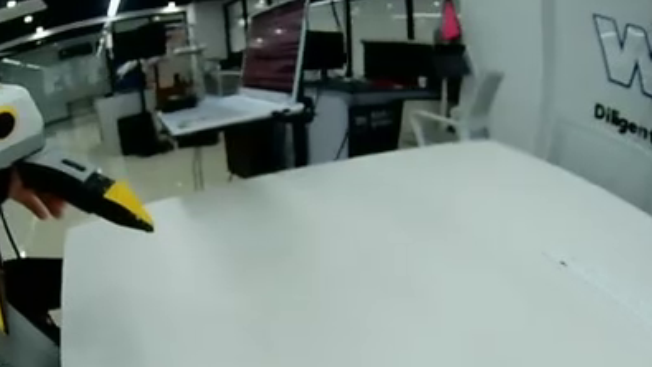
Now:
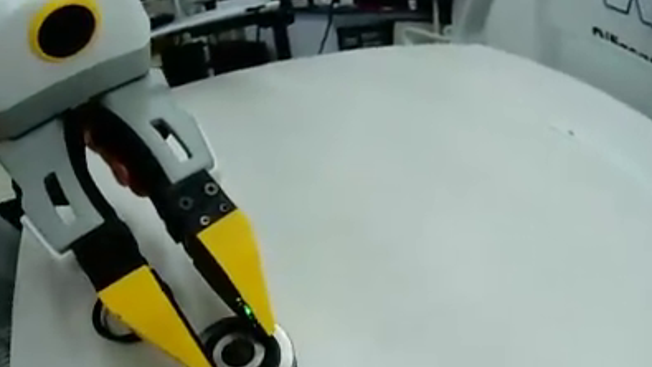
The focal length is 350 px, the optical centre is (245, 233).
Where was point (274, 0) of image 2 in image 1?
[299, 103]
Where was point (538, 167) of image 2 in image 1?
[523, 309]
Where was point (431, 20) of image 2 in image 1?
[439, 99]
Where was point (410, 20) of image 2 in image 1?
[418, 99]
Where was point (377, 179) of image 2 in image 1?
[381, 333]
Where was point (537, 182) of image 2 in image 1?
[518, 328]
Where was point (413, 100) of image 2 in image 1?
[420, 230]
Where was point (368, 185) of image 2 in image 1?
[374, 340]
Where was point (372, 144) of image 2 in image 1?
[380, 291]
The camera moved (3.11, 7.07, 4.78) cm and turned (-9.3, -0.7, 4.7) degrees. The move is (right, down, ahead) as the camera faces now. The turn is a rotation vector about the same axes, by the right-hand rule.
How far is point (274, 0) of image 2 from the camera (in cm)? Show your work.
Same point in image 1: (299, 103)
Lens distortion: too large to triangulate
Estimated depth ~ 54.0 cm
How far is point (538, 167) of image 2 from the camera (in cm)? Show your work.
Same point in image 1: (523, 309)
Lens distortion: too large to triangulate
Estimated depth ~ 23.3 cm
